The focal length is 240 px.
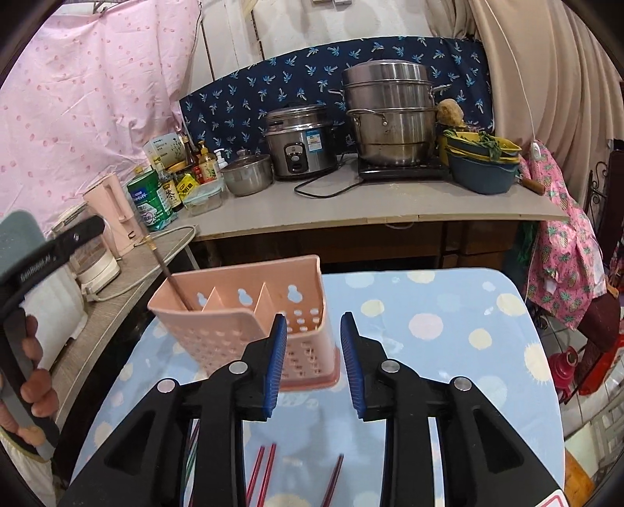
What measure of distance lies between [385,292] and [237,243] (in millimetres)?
534

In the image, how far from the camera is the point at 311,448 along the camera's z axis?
200 mm

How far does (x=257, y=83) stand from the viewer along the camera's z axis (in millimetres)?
836

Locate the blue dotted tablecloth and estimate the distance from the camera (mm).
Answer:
(429, 323), 301 mm

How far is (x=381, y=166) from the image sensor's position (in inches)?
26.30

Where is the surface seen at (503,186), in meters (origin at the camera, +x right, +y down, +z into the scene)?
(0.530, -0.211, 0.497)

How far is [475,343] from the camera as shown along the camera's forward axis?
0.252m

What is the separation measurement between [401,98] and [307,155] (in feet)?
1.194

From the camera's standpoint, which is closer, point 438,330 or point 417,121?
point 438,330

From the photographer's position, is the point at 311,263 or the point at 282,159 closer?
the point at 311,263

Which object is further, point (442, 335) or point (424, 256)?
point (424, 256)

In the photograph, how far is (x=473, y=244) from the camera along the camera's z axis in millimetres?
622

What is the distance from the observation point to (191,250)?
66.6 cm

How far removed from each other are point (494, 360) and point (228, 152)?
130.7 centimetres

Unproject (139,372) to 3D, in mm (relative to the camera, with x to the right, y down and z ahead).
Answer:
(-308, 195, 310)

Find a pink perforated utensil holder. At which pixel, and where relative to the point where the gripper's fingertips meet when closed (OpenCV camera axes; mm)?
(242, 312), offset (-59, 4, 57)

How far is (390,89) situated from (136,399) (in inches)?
34.49

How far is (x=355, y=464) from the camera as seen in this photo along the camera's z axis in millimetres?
177

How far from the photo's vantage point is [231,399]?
0.200ft
